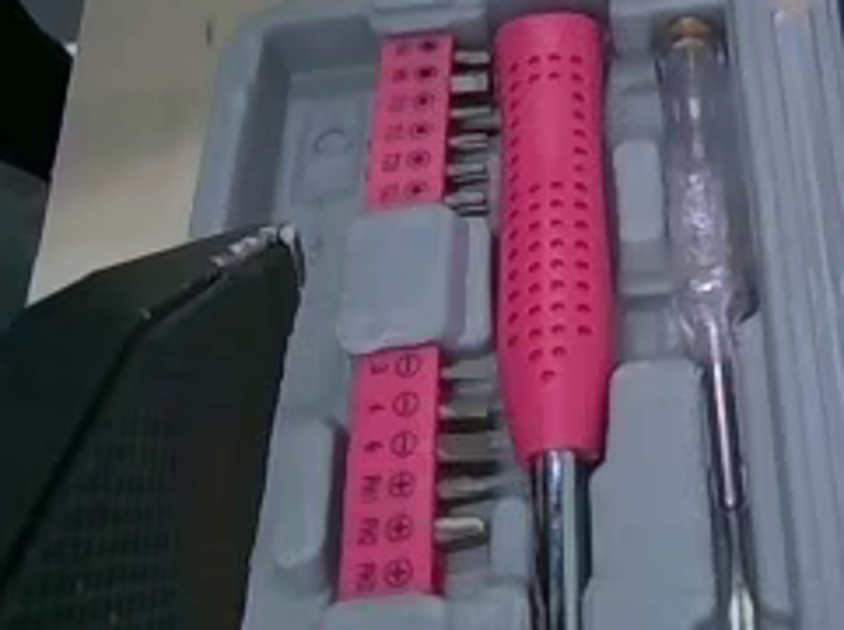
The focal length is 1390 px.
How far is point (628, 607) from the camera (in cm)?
22.4
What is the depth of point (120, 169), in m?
0.306
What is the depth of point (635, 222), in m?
0.270
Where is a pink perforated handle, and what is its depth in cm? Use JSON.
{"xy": [551, 239], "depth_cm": 26.1}
